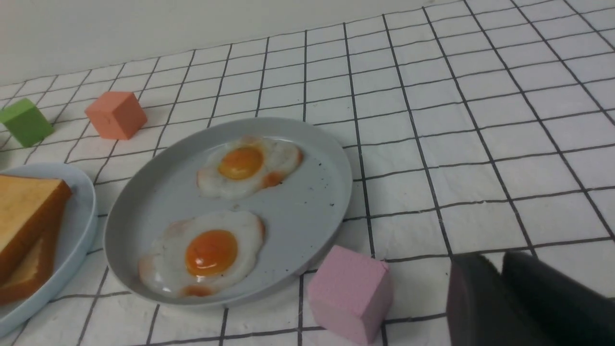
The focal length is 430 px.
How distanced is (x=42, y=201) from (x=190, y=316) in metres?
0.16

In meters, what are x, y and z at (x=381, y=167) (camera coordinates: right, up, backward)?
(0.050, 0.010, -0.341)

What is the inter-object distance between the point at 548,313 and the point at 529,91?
33.3cm

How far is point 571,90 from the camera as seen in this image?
36.1cm

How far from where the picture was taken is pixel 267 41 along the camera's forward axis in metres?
0.55

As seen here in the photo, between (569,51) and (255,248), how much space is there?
33.5cm

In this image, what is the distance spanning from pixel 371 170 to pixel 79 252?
226 mm

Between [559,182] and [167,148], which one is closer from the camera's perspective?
[559,182]

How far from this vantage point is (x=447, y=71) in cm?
41.8

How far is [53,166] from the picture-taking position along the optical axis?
0.40 m

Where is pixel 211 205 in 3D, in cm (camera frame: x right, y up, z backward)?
(-8.4, -2.0, -34.6)

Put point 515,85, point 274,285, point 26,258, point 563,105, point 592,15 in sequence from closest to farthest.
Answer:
point 274,285, point 26,258, point 563,105, point 515,85, point 592,15

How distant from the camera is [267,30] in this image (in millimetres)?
555

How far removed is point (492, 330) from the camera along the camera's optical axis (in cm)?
8.5

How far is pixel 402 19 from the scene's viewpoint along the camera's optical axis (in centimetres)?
51.5

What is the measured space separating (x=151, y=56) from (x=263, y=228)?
38.1 centimetres

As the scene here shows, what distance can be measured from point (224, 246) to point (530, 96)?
0.908 ft

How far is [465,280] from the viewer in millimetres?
96

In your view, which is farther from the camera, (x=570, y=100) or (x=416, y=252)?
(x=570, y=100)

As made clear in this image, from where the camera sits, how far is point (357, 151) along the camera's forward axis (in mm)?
362

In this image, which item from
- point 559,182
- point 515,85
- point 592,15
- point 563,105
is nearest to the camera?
point 559,182

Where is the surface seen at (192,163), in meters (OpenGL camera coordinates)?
(-0.111, 0.015, -0.389)

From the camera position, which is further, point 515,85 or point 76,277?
point 515,85
